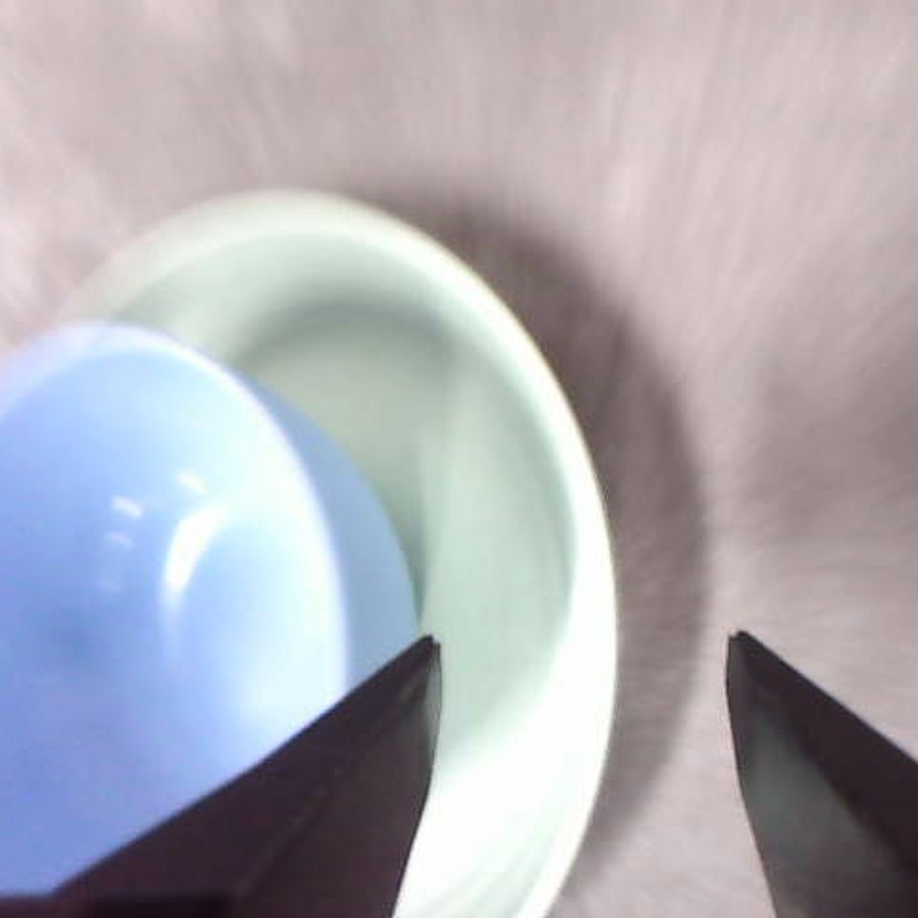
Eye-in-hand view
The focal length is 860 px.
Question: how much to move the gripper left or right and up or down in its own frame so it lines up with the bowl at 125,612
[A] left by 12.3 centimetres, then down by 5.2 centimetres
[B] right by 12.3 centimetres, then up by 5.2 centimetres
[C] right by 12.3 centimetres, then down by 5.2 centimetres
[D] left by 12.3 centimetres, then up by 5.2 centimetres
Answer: A

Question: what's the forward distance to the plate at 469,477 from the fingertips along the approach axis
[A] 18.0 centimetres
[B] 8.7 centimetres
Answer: B

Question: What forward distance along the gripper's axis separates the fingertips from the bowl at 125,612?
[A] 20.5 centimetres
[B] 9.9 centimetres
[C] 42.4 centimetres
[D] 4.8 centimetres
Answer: B

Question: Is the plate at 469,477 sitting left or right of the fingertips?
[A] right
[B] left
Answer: B

